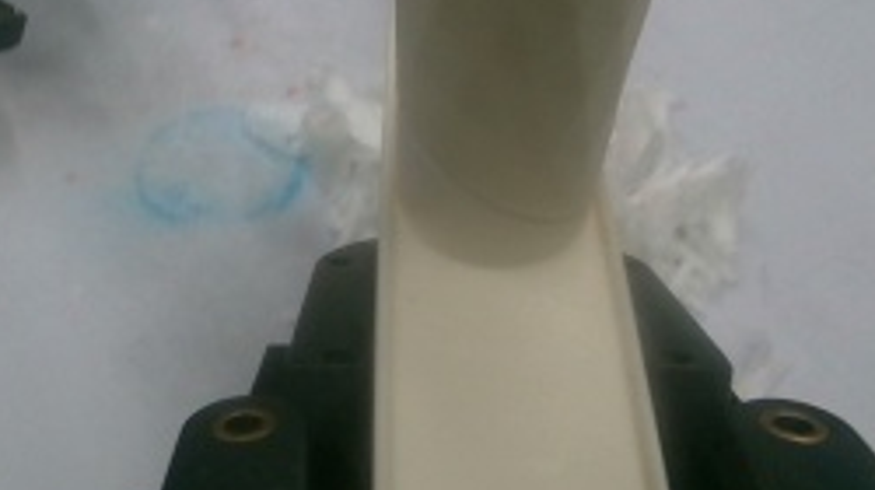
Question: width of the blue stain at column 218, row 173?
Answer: 0.049m

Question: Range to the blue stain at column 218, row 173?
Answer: Close to 0.221m.

